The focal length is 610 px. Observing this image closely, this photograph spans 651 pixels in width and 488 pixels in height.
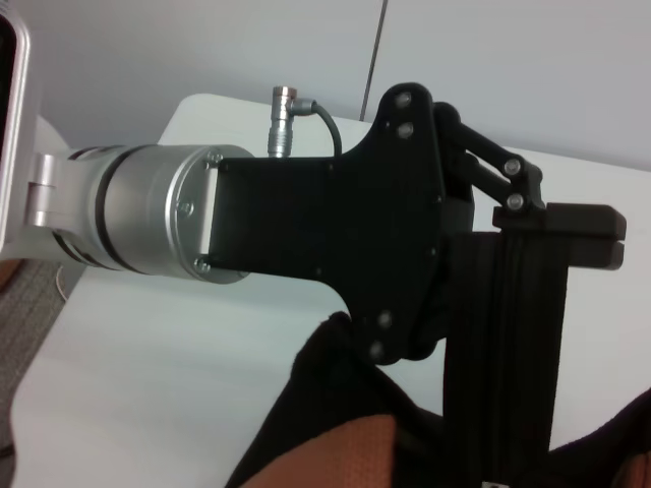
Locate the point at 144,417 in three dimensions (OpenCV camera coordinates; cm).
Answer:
(-10.6, 9.7, 35.2)

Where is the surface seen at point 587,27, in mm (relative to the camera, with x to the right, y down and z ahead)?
(231, -197, 562)

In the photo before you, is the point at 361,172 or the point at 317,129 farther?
the point at 317,129

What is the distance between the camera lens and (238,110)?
609mm

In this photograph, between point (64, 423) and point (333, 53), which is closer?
point (64, 423)

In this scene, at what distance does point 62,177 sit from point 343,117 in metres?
0.450

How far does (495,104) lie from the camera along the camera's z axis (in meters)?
0.619

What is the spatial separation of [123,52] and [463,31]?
0.338 meters

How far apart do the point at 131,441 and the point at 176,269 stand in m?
0.167

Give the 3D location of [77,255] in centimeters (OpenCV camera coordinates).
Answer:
(-9.4, 0.4, 23.0)

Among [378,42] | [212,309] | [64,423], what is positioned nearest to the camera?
[64,423]

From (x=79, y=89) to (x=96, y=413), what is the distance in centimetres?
43.6

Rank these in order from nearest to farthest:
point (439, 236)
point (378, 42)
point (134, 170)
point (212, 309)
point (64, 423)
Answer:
1. point (439, 236)
2. point (134, 170)
3. point (64, 423)
4. point (212, 309)
5. point (378, 42)

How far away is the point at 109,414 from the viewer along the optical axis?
1.149ft

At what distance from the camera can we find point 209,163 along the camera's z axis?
218mm

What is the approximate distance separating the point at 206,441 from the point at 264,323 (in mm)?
93

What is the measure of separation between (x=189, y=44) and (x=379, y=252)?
50.1 centimetres

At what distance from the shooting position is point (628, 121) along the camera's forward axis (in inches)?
24.34

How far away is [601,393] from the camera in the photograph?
1.360ft

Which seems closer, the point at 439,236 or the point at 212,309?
the point at 439,236

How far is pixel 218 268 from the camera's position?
0.720ft

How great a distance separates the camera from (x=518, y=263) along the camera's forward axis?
0.526ft

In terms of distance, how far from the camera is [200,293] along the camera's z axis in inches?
16.85
